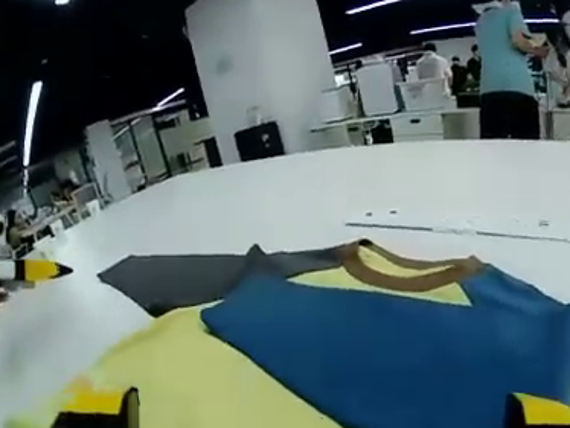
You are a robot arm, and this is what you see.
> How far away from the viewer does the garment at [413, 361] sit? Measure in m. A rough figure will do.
0.17 m
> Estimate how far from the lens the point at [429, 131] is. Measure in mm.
1997 mm
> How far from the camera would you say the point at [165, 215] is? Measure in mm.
825 mm
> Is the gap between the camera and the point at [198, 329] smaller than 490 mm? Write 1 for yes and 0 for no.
1
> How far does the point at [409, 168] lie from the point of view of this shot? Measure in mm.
638 mm
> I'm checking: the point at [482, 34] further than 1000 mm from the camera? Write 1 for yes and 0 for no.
1
